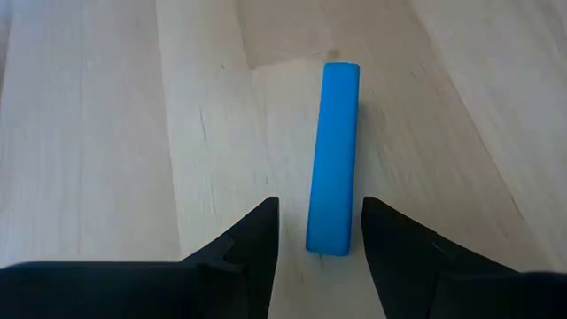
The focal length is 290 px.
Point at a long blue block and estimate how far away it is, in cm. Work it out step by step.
Pixel: (334, 155)
Edge pixels: (327, 255), (339, 62)
Apparent size = sqrt((339 - 327)^2 + (255 - 62)^2) = 193 px
Physical size ≈ 7.5 cm
Depth = focal length * physical size / apparent size = 290 * 7.5 / 193 = 11.3 cm
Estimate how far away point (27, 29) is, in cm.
17.5
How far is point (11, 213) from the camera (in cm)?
13.5
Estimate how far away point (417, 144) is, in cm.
12.8
